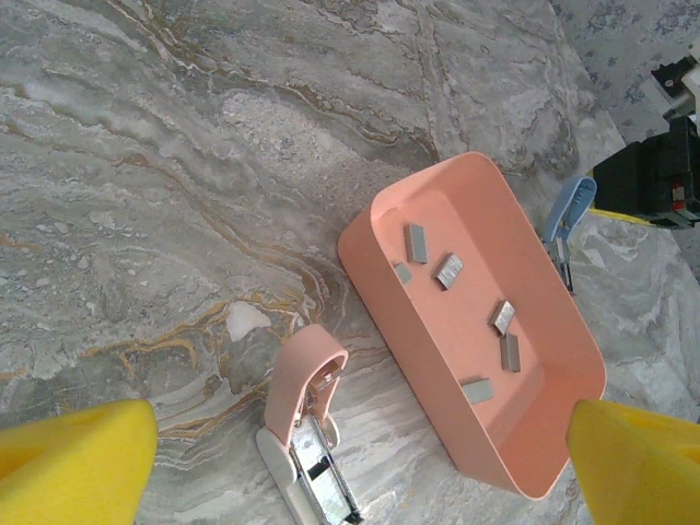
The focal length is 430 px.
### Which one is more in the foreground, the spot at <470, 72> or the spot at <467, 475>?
the spot at <467, 475>

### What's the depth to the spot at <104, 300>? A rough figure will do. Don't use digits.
eighteen centimetres

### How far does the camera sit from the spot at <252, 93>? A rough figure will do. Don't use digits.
twenty-five centimetres

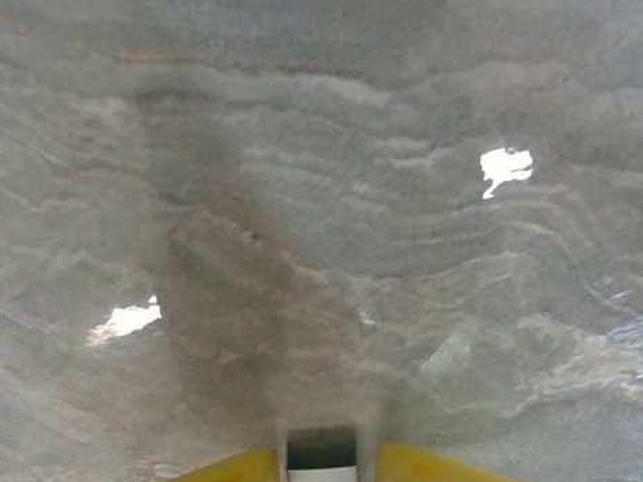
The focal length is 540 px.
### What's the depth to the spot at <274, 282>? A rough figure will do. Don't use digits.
eight centimetres

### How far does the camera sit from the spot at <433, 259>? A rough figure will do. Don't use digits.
eight centimetres

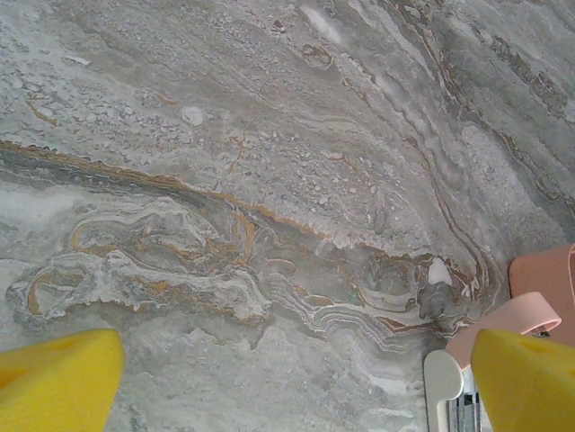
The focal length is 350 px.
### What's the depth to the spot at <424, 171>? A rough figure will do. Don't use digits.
twenty-five centimetres

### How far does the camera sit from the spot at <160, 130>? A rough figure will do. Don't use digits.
seventeen centimetres

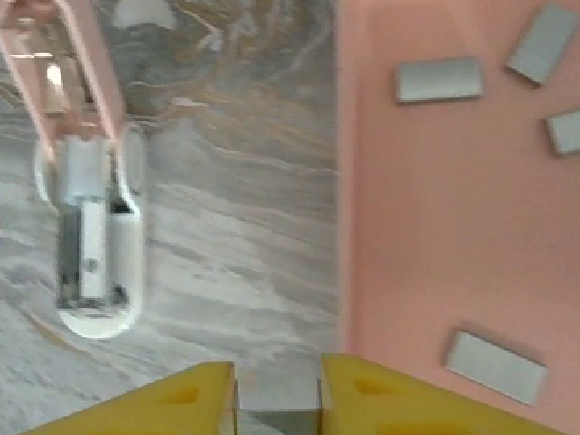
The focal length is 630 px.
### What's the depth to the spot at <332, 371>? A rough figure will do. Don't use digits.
nine centimetres

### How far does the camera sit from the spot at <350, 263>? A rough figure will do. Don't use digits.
nineteen centimetres

